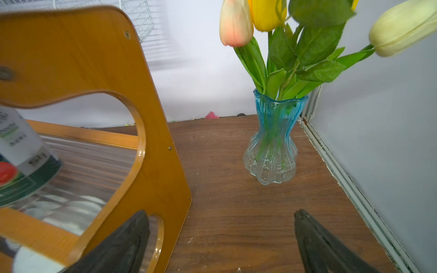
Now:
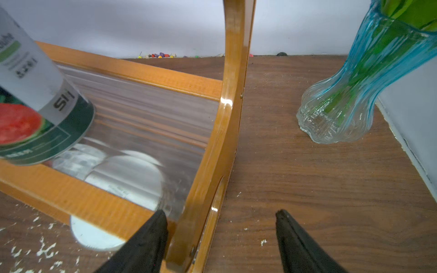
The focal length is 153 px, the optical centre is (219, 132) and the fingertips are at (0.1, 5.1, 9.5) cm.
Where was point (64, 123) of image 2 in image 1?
[32, 174]
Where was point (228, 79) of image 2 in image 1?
[140, 135]
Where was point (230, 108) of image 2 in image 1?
[143, 156]
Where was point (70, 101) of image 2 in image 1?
[42, 159]
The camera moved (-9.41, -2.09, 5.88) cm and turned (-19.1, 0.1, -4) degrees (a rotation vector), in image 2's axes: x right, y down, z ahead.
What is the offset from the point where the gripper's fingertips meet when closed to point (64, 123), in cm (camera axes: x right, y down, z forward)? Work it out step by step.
Same point in image 1: (32, 174)
Lens distortion: small
With the camera's turn undone = (32, 174) rotated by (19.1, -0.1, 4) degrees = (34, 109)
Disparity in x = 34 - 64 = -30 px
Pixels from centre = 34 - 219 = -185 px
Depth = (focal length × move right - pixels from centre × move ahead) / disparity = (153 × (-9.41) - (-185) × 5.88) / (-30) = (-1439.73 - (-1087.8)) / (-30) = -351.93 / (-30) = 11.7 cm
Right of the camera = (x - centre x) × depth / focal length = (64 - 219) × 11.7 / 153 = -11.9 cm
Down from the camera = (y - centre y) × depth / focal length = (123 - 132) × 11.7 / 153 = -0.7 cm
Offset = (right, down, depth) - fingertips = (-11.9, -0.7, 11.7) - (0.1, 5.1, 9.5) = (-12.0, -5.8, 2.2) cm
If I closed now, would that point be between the fingertips? no
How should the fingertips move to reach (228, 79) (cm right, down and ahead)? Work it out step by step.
Same point in image 1: (140, 135)
Lens distortion: small
With the camera's turn undone = (140, 135) rotated by (19.1, -0.1, 4) degrees = (137, 76)
Disparity in x = 137 - 228 = -91 px
Pixels from centre = 137 - 219 = -82 px
Depth = (focal length × move right - pixels from centre × move ahead) / disparity = (153 × (-9.41) - (-82) × 5.88) / (-91) = (-1439.73 - (-482.16)) / (-91) = -957.57 / (-91) = 10.5 cm
Right of the camera ≈ 0.6 cm
Down from the camera ≈ -3.4 cm
Offset = (right, down, depth) - fingertips = (0.6, -3.4, 10.5) - (0.1, 5.1, 9.5) = (0.5, -8.5, 1.0) cm
If I closed now, would that point be between the fingertips? no
